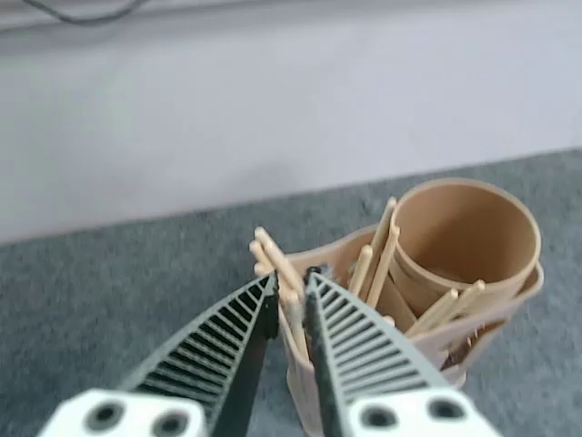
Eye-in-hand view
Prompt: What's the camera depth reading for the cups located at <464, 228> in inches? Tell me briefly.
Response: The depth is 10.2 inches.

Prompt: What's the camera depth reading for the chopstick located at <273, 256> in inches? Tell me briefly.
Response: The depth is 8.8 inches.

Prompt: What's the camera depth reading for point <434, 81> in inches? Tell me briefly.
Response: The depth is 16.8 inches.

Prompt: What's the camera depth reading for point <524, 17> in inches? Tell me briefly.
Response: The depth is 15.3 inches.

Prompt: What's the camera depth reading for point <505, 401> in inches? Tell me briefly.
Response: The depth is 13.0 inches.

